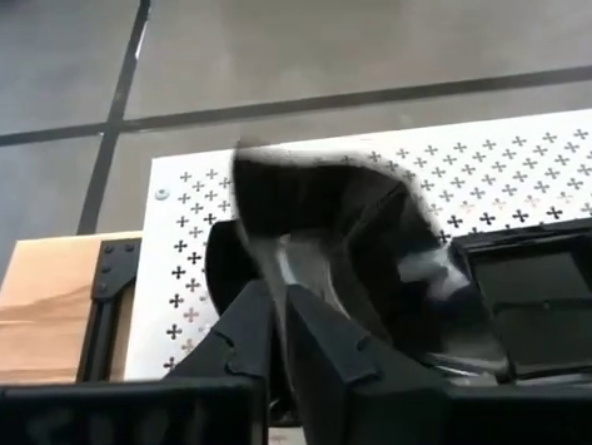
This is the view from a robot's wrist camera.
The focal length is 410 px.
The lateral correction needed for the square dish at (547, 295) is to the right.
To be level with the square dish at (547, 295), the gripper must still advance 1.9in.
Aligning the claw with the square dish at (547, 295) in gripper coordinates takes 4.5in right and 1.0in down.
